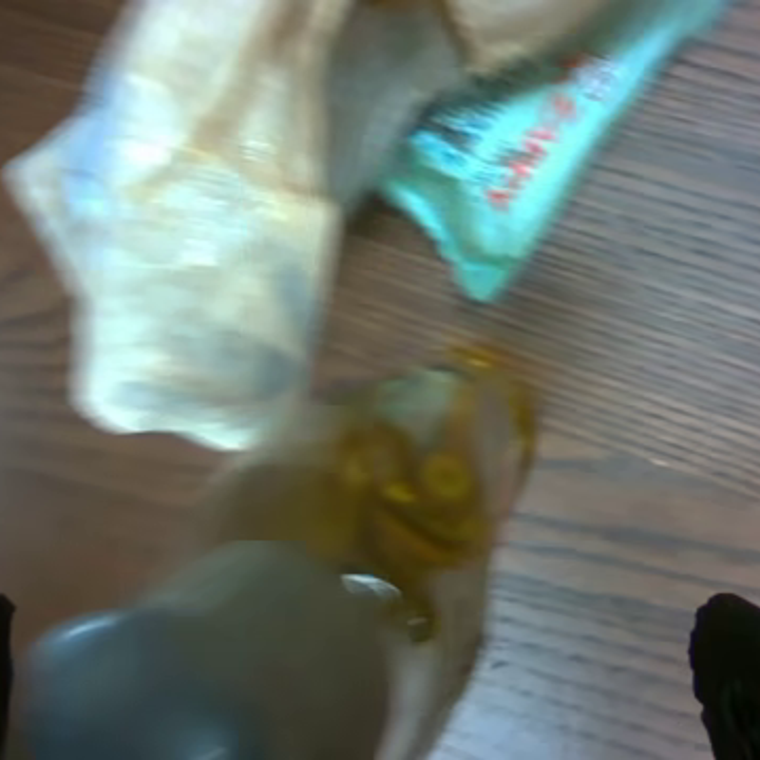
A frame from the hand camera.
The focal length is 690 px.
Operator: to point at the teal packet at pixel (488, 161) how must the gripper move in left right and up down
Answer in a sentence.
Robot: It needs 3.0cm right and 4.9cm up.
